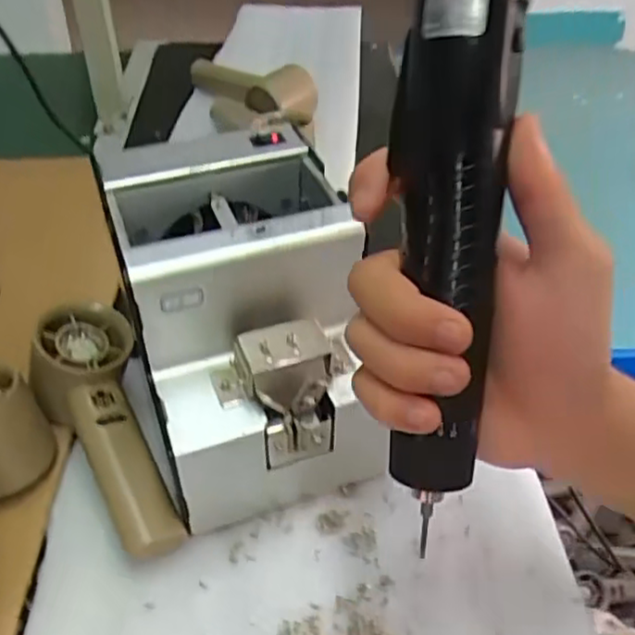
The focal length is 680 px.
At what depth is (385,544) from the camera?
0.371 m

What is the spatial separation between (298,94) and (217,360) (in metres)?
0.430

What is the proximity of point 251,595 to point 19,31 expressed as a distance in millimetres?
1184

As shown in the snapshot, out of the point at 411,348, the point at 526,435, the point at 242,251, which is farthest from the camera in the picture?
the point at 242,251

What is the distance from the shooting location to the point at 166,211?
15.81 inches

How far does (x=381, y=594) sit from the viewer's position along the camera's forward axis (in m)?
0.349

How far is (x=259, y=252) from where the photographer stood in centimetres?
33.8

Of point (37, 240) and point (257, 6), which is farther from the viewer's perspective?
point (257, 6)

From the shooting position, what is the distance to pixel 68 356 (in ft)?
1.313

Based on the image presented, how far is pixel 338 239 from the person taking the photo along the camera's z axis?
0.354 metres

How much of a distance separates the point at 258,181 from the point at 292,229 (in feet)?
0.233

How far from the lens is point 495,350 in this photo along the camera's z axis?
25.1 cm

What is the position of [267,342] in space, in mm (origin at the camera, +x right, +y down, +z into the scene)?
(-26, 12, 346)

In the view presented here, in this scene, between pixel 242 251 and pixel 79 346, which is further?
pixel 79 346

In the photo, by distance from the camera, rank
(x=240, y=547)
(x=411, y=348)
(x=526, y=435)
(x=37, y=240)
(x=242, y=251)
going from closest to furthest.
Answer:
(x=411, y=348)
(x=526, y=435)
(x=242, y=251)
(x=240, y=547)
(x=37, y=240)

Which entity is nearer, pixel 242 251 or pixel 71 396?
pixel 242 251

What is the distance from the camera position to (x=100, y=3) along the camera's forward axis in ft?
2.148

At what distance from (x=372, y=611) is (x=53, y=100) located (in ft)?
2.814

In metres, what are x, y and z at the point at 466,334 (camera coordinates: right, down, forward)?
(0.052, 0.006, 0.236)

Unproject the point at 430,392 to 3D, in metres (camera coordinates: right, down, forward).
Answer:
(0.041, 0.027, 0.243)

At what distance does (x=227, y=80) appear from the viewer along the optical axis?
71.8cm

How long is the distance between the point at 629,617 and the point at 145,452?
90.2 centimetres

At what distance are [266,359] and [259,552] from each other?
0.110 meters
